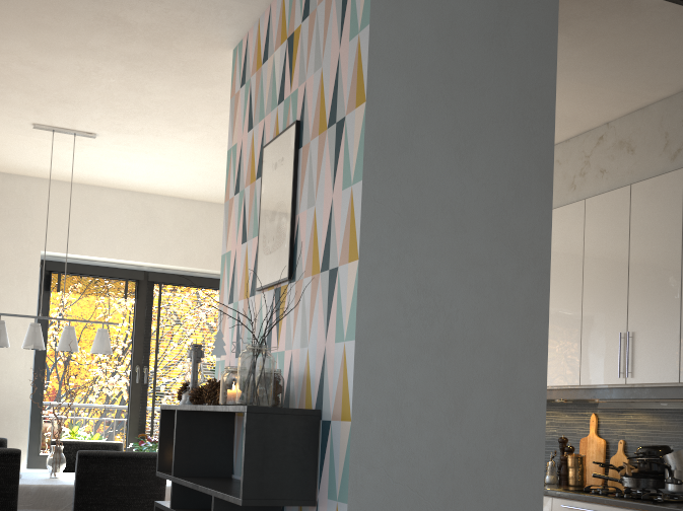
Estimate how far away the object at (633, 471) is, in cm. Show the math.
Endpoints: (594, 473), (664, 477)
Real size: about 36.2 cm
Size in pixels = sqrt((664 - 594)^2 + (477 - 473)^2) = 70 px
Focal length: about 900 px
Depth = focal length * real size / size in pixels = 900 * 36.2 / 70 = 465.4 cm
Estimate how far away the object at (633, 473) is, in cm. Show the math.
Endpoints: (595, 464), (665, 466)
Real size: about 36.3 cm
Size in pixels = sqrt((665 - 595)^2 + (466 - 464)^2) = 70 px
Depth = focal length * real size / size in pixels = 900 * 36.3 / 70 = 466.7 cm
